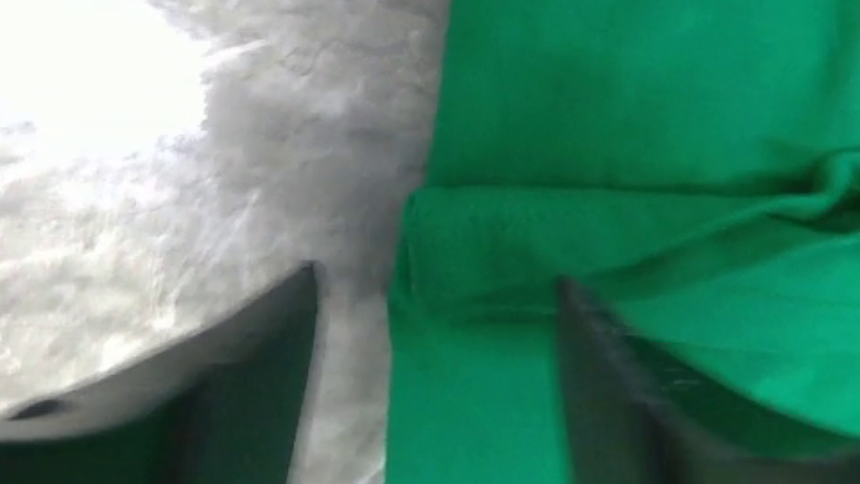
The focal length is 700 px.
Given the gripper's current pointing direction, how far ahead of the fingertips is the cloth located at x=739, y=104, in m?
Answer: 0.042
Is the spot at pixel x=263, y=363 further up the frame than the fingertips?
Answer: no
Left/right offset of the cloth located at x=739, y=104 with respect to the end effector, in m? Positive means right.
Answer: 0.070
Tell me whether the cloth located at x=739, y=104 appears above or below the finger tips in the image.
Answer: above
